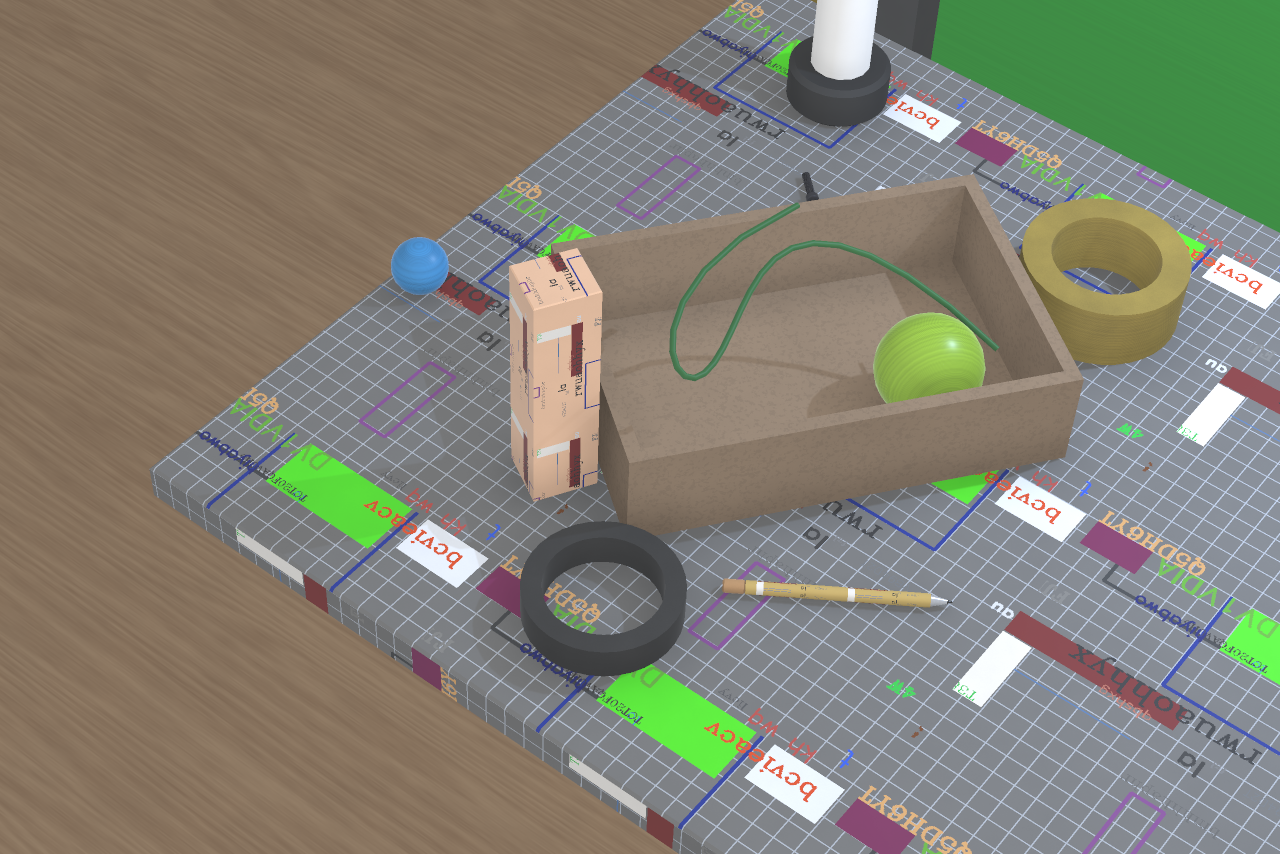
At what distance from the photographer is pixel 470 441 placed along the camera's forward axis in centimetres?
159.8

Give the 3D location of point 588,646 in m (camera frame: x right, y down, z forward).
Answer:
(-0.031, 0.132, 1.458)

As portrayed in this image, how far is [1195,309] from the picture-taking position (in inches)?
67.02

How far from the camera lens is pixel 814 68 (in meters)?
1.81

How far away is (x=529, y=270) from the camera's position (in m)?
1.46

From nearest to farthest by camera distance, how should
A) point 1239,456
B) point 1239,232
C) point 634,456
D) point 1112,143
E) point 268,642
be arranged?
point 634,456, point 1239,456, point 1239,232, point 1112,143, point 268,642

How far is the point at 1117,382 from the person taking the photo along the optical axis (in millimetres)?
1652

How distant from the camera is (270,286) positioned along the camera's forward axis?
293.3 centimetres

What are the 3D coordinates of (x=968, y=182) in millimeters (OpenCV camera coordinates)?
(226, -168, 1672)

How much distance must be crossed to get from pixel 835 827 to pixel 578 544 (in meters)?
0.24

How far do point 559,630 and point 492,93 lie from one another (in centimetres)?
181.5

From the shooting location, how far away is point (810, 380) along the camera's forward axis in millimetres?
1641

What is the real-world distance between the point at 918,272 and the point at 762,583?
31.1 centimetres

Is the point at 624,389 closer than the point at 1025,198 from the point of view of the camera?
Yes

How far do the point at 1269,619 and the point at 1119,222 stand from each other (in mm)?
320

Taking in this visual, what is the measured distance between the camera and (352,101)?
3167mm

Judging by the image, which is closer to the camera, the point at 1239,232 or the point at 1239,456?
the point at 1239,456
